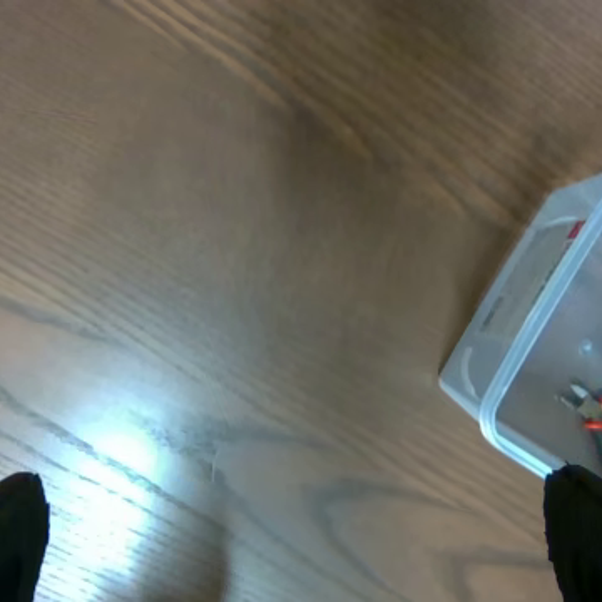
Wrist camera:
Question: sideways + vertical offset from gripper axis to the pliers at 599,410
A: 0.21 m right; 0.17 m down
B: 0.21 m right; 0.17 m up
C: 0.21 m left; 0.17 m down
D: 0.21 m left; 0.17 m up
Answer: A

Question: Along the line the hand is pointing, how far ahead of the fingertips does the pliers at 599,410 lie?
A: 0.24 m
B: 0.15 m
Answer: A

